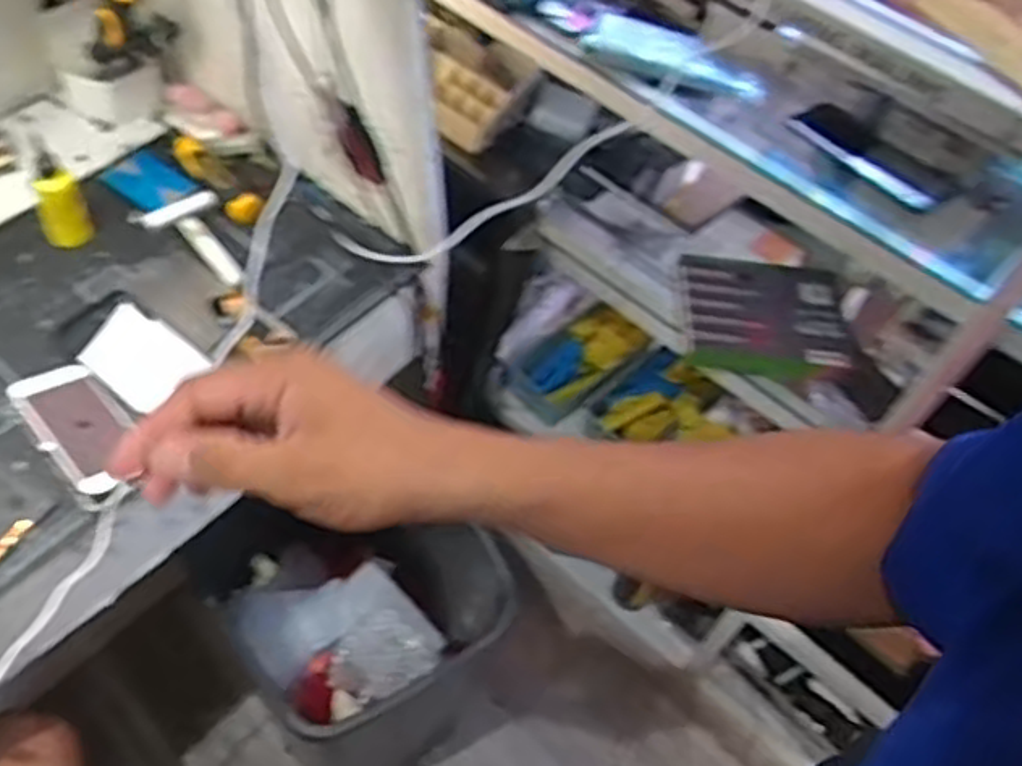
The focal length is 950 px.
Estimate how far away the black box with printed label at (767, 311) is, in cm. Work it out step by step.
Edges: (683, 322), (858, 342)
Actual size parallel to the image plane ≈ 21.1 cm
Apparent size = √((858 − 683)² + (342 − 322)²) = 176 px
Depth = focal length × actual size ÷ apparent size = 950 × 21.1 ÷ 176 = 113.9 cm
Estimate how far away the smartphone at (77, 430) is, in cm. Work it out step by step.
Edges: (15, 381), (112, 489)
Actual size parallel to the image plane ≈ 12.2 cm
Apparent size = √((112 − 15)² + (489 − 381)²) = 145 px
Depth = focal length × actual size ÷ apparent size = 950 × 12.2 ÷ 145 = 79.9 cm
